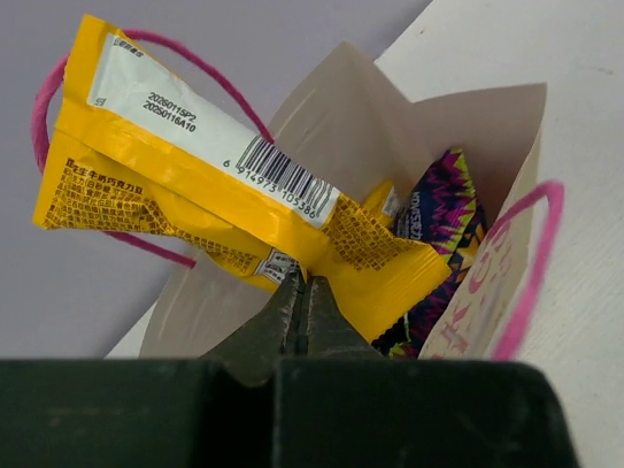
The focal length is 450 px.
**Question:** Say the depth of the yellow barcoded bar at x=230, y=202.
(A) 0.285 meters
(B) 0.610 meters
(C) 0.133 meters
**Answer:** (C)

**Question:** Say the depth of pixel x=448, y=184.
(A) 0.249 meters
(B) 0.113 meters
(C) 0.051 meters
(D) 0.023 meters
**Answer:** (A)

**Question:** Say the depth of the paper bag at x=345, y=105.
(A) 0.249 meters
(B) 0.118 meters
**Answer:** (A)

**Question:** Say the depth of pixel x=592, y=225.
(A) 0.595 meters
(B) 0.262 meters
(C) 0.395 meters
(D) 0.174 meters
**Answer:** (C)

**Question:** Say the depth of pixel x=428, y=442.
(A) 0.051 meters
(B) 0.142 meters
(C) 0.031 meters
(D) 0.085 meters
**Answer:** (C)

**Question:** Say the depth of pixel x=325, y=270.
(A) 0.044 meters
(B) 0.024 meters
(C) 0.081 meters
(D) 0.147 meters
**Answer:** (D)

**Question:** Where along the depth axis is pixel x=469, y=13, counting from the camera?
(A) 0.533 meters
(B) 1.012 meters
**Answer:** (A)

